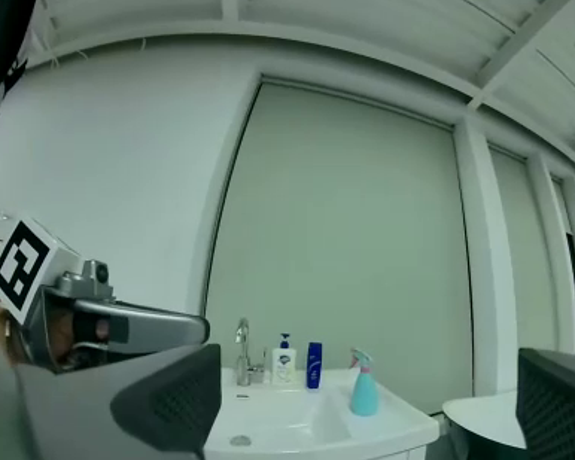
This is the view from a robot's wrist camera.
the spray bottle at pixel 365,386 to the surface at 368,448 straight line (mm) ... 198
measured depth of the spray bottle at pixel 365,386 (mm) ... 543
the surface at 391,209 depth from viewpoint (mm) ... 1229
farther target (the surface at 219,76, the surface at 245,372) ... surface at 219,76
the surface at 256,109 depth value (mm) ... 1439
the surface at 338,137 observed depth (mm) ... 1387
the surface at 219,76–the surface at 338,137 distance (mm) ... 834
